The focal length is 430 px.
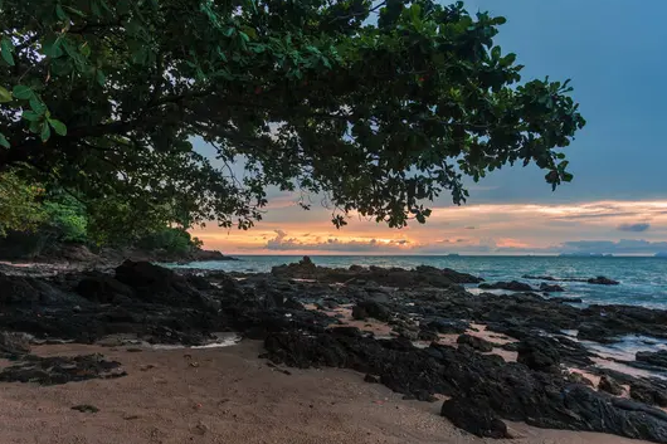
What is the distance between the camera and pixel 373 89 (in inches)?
228

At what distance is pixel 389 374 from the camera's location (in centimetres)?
628

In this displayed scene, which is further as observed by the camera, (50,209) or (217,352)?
(50,209)

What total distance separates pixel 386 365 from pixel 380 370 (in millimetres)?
155

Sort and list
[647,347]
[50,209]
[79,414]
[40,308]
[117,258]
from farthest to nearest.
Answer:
[117,258], [50,209], [647,347], [40,308], [79,414]

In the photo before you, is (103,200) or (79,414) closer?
(79,414)

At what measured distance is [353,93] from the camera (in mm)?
6148

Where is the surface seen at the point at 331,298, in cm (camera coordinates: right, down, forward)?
(-8, 358, 2017)

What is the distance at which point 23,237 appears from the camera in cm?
3521

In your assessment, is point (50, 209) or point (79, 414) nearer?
point (79, 414)

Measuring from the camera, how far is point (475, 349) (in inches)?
384

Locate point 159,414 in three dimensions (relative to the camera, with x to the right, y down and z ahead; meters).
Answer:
(-1.72, 1.90, 4.28)

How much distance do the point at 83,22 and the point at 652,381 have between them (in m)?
10.9

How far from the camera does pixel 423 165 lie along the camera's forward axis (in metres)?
7.14

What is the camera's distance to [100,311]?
1005 centimetres

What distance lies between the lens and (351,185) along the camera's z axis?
825 cm

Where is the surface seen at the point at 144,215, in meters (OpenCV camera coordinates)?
(-4.91, -0.17, 11.16)

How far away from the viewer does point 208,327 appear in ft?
30.5

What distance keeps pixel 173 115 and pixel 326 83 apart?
279 centimetres

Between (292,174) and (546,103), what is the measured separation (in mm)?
5340

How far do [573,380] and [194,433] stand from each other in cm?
660

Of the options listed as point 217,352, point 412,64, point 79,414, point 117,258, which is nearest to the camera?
point 79,414

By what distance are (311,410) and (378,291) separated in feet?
69.0
